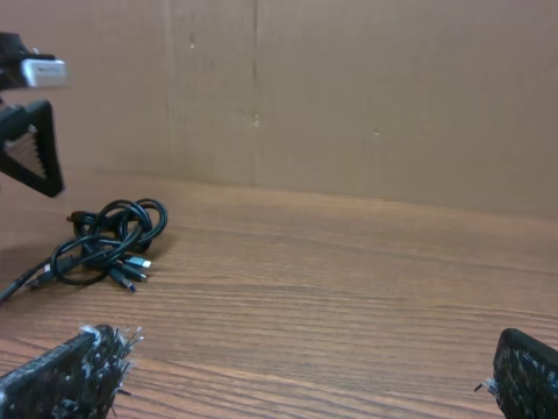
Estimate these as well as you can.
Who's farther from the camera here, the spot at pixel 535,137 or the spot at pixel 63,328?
the spot at pixel 535,137
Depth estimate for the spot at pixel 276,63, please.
56.7 cm
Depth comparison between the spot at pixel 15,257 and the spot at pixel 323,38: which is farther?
the spot at pixel 323,38
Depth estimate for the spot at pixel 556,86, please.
49.5 cm
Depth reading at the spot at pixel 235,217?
55.0 cm
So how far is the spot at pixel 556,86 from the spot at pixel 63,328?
66.1 cm
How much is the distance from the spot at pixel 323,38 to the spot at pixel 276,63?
7.9 cm
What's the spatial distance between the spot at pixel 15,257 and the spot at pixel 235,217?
25.9 cm
